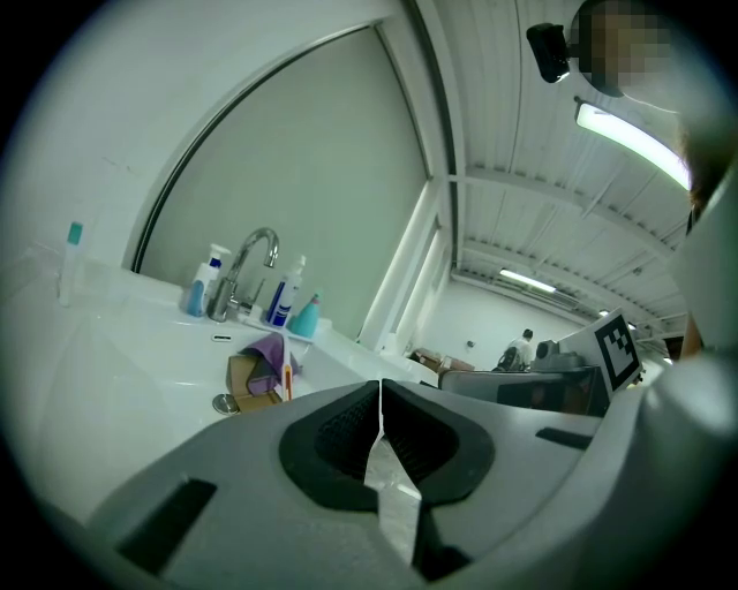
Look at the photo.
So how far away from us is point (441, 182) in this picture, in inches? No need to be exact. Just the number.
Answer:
68
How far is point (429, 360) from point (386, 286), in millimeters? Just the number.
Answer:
1926
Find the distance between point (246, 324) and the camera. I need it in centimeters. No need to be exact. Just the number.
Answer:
42
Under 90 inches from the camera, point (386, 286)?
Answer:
Yes.
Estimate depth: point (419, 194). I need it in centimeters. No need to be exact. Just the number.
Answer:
171
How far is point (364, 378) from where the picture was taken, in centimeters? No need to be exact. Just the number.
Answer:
48
